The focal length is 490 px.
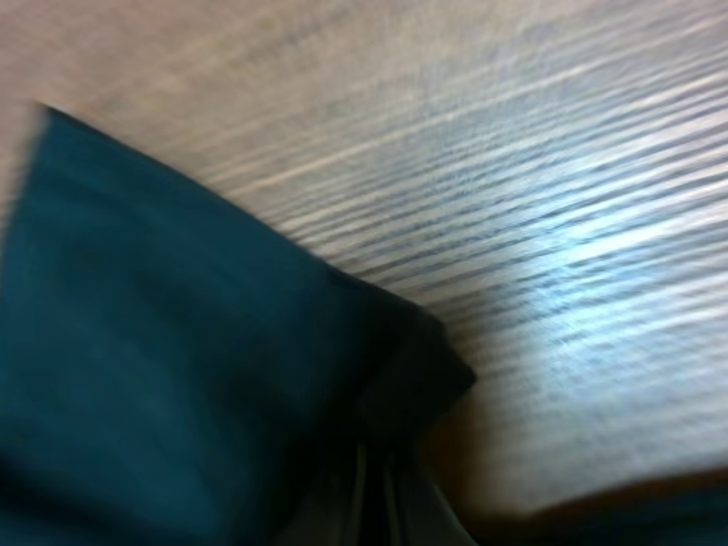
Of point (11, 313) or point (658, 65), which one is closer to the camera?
point (658, 65)

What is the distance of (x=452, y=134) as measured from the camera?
0.125 meters

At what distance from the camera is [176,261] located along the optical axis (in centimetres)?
13.7

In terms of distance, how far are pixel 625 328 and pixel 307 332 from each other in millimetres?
77

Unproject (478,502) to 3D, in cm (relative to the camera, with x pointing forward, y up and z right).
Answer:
(11.7, -5.5, 2.8)

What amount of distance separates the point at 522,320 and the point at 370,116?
65 millimetres

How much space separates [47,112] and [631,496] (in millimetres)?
191

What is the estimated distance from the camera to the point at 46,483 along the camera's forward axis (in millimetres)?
143

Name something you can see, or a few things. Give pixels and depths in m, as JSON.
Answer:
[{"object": "dark cloth", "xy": [193, 364], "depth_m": 0.135}]

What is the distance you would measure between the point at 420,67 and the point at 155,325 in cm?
10.0

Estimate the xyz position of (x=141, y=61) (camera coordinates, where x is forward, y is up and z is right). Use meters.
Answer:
(0.146, 0.062, -0.066)

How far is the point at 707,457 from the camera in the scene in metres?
0.107

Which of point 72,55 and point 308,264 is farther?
point 72,55

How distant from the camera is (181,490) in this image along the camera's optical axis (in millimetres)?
133

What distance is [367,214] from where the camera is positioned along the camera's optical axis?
12.8cm

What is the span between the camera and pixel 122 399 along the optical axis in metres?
0.139

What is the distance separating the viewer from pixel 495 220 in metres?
0.121
